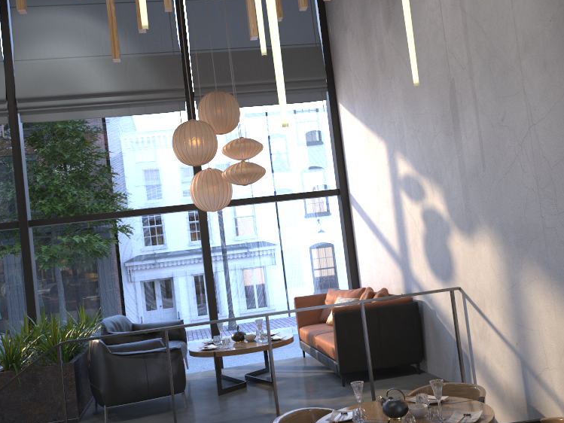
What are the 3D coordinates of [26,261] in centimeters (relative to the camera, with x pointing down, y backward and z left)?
(58, -790, 296)

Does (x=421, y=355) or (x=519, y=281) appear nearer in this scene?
(x=519, y=281)

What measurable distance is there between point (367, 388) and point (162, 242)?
348 centimetres

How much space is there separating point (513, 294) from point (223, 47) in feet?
17.4

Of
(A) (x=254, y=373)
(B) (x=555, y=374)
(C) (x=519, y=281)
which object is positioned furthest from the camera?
(A) (x=254, y=373)

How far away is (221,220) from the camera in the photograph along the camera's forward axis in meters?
8.48

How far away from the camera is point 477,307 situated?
16.8ft

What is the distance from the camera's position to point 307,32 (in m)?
8.66

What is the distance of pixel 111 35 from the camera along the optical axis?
5.49m

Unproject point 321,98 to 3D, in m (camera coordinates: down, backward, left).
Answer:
(-1.46, -8.63, -0.51)

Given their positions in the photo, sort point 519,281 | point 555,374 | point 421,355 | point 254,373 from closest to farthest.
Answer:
point 555,374
point 519,281
point 421,355
point 254,373

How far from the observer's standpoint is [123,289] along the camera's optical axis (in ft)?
27.0

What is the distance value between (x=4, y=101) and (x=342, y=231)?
4.39 m

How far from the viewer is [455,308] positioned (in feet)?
17.6

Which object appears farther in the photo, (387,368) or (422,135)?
(387,368)

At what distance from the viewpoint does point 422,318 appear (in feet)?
20.7

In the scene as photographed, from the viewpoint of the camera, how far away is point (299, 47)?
339 inches

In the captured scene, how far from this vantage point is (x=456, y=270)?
5.42 m

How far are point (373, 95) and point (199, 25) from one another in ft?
8.69

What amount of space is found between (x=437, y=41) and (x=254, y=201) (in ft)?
12.1

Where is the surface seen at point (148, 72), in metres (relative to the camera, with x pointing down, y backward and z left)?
(-1.71, -8.28, 1.63)

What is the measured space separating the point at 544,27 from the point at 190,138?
3.83 metres
